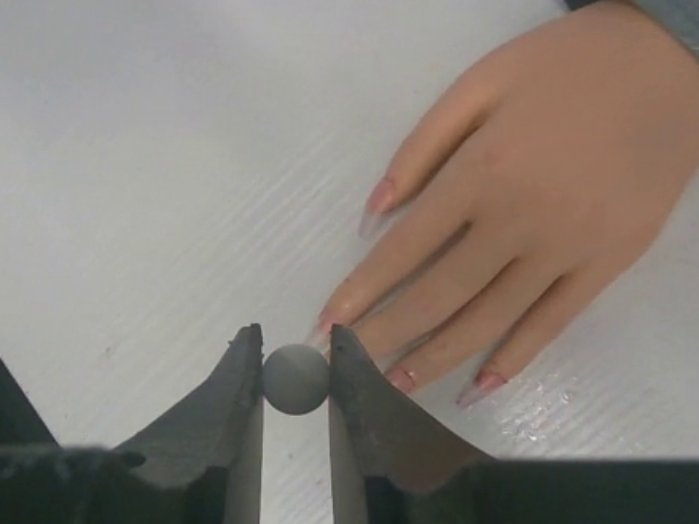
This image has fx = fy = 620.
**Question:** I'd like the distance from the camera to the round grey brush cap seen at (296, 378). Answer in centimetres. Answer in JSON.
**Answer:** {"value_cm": 13.1}

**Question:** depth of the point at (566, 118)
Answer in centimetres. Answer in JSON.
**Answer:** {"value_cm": 20.2}

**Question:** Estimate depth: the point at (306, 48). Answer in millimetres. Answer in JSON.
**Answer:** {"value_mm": 260}

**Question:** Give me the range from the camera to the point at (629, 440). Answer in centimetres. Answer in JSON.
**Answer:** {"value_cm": 22.4}

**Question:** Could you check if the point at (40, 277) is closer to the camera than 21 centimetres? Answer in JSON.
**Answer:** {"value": false}

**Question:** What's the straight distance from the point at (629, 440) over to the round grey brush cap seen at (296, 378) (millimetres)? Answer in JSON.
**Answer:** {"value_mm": 148}

